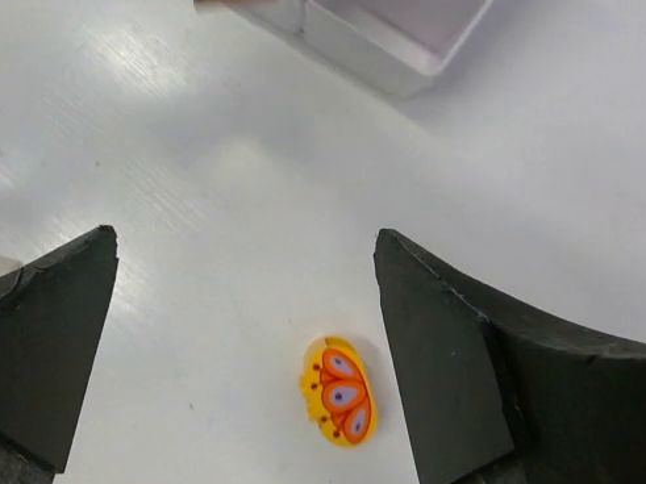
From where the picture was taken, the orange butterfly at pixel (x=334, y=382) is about 0.325 metres away.
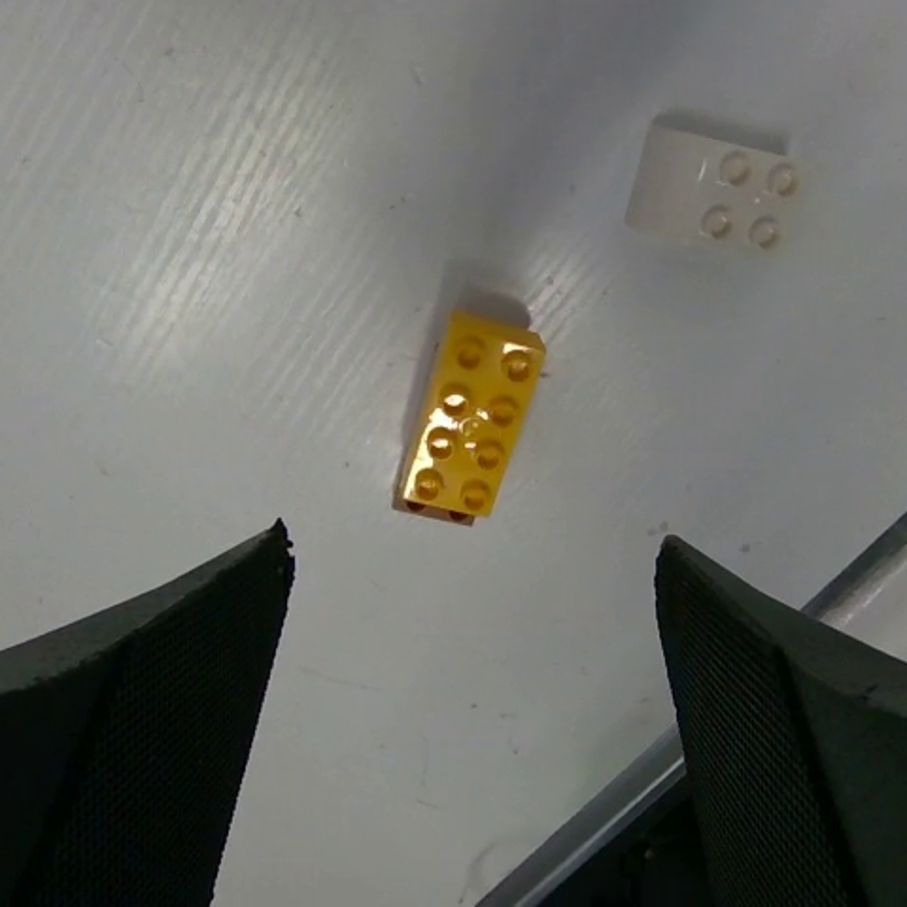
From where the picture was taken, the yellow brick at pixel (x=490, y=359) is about 0.232 metres away.
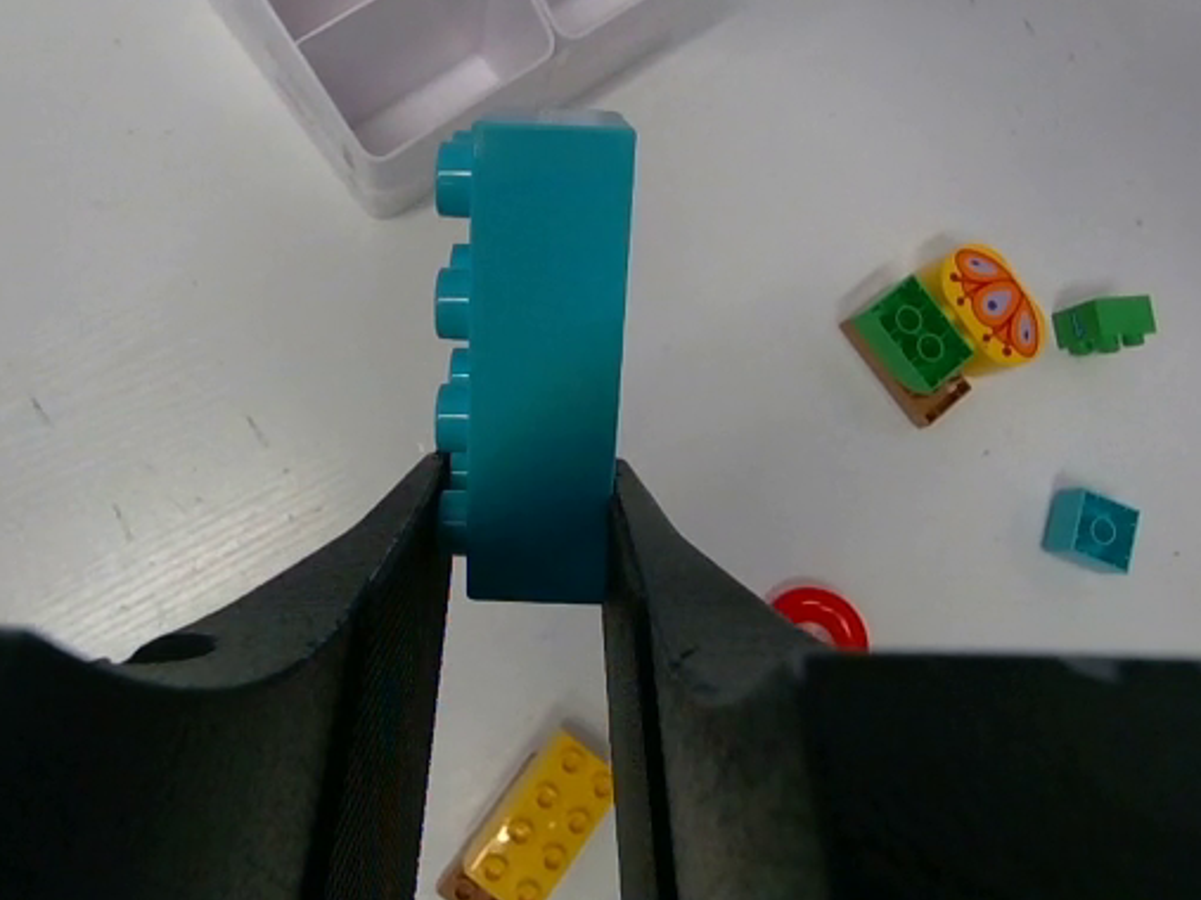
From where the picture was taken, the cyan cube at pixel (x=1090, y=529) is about 0.432 metres away.
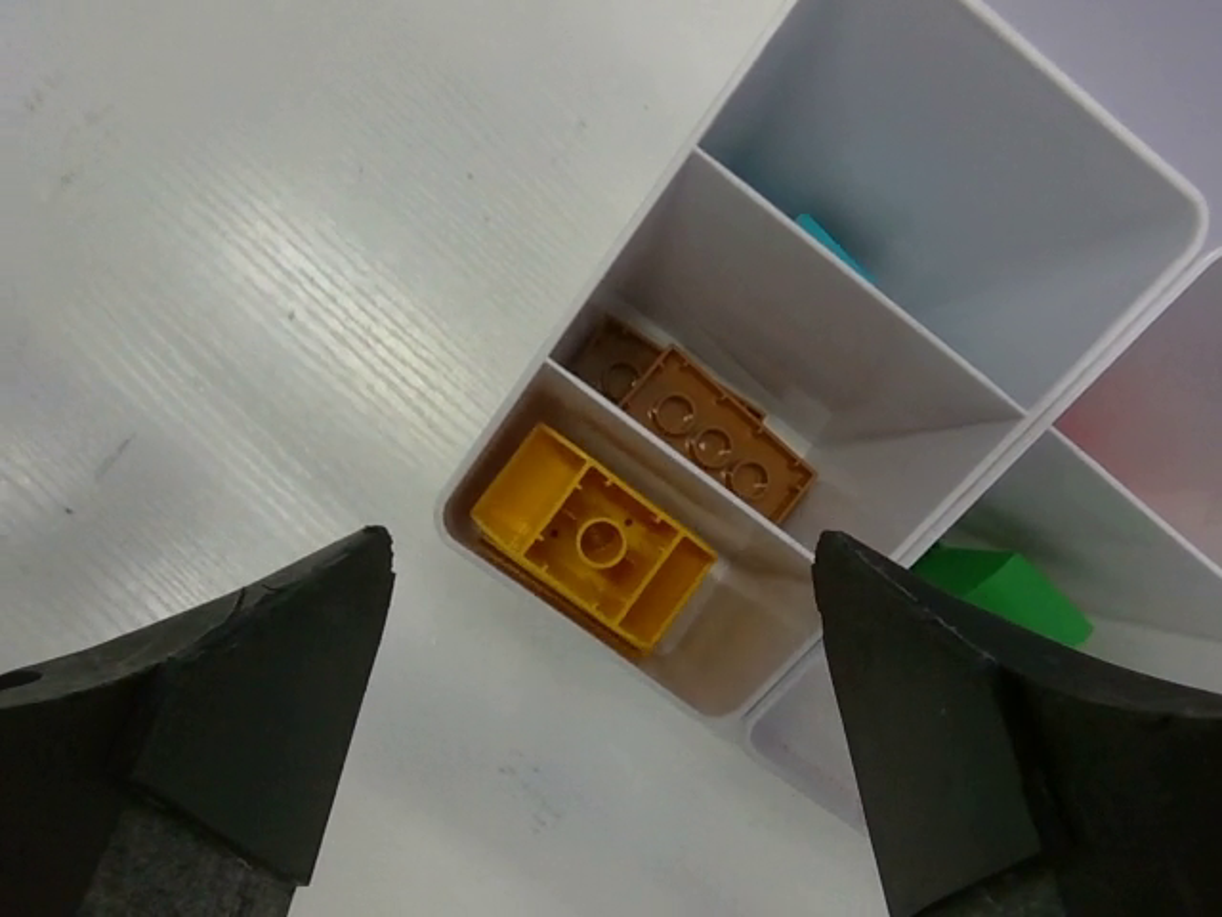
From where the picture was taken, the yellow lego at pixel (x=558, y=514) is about 0.194 metres away.
